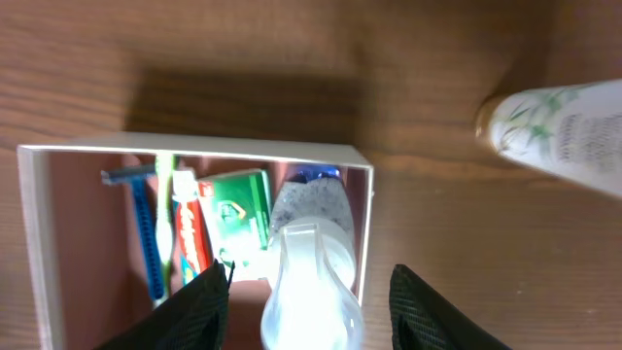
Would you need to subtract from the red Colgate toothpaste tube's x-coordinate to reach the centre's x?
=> no
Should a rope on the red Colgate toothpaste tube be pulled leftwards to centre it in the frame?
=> no
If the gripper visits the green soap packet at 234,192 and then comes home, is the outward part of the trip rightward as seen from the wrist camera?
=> no
